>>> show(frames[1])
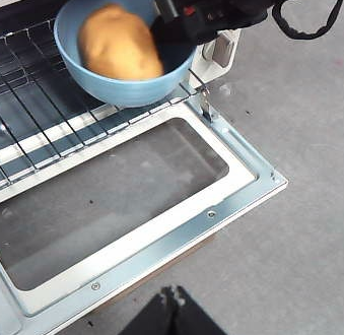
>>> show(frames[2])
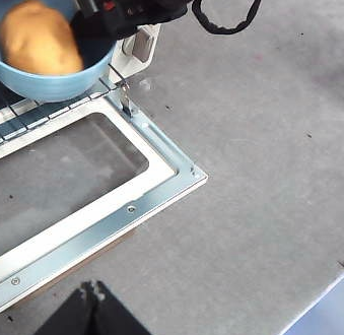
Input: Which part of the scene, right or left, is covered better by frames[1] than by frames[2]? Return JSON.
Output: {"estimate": "left"}
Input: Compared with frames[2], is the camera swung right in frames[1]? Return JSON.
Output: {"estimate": "no"}
